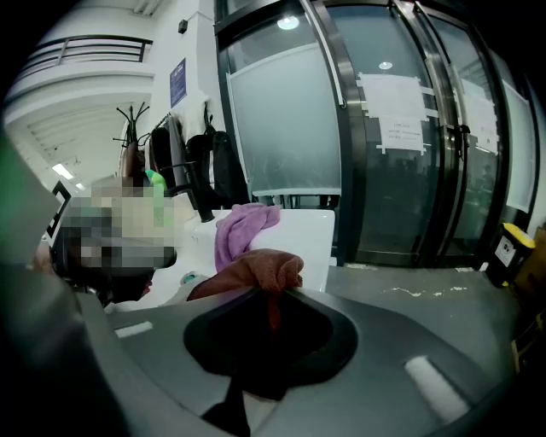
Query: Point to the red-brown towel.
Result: (256, 269)
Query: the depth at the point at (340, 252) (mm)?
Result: 1036 millimeters.
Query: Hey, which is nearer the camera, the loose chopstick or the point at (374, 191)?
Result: I'd need a view that shows the loose chopstick, and this one doesn't.
